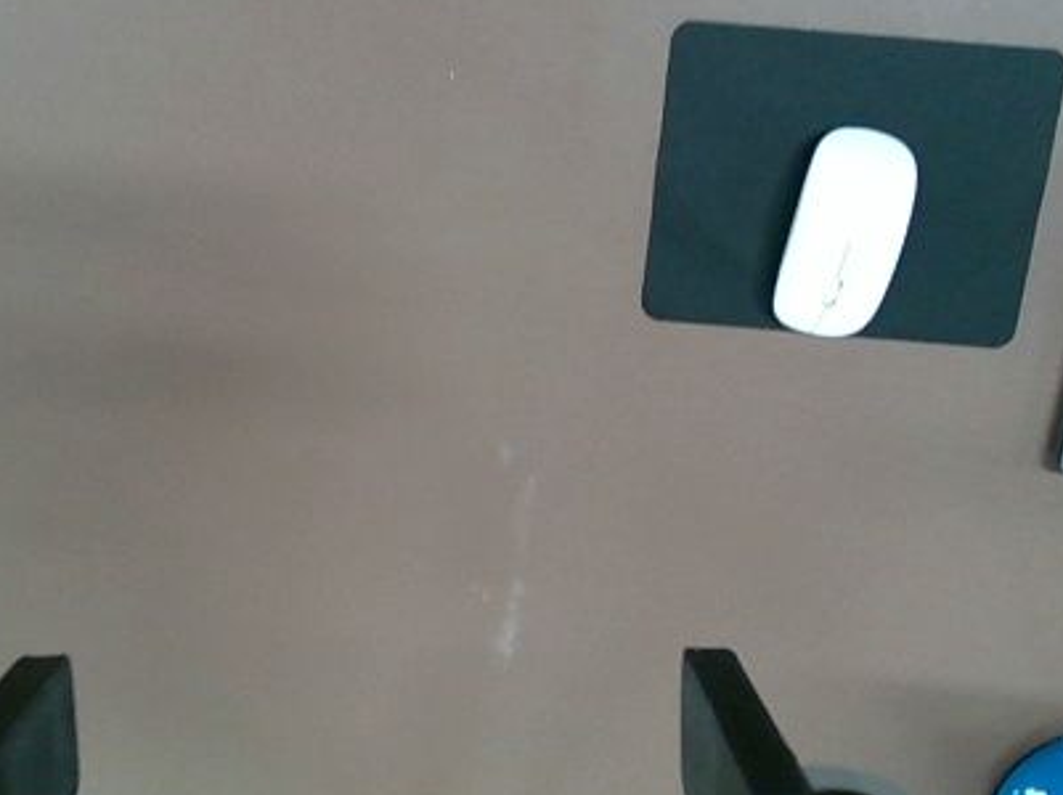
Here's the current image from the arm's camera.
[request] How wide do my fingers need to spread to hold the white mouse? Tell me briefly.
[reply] Somewhere near 5.9 centimetres.
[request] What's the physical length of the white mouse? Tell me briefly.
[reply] I'd guess 11.1 centimetres.
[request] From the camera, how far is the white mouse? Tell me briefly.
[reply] 53.0 centimetres.
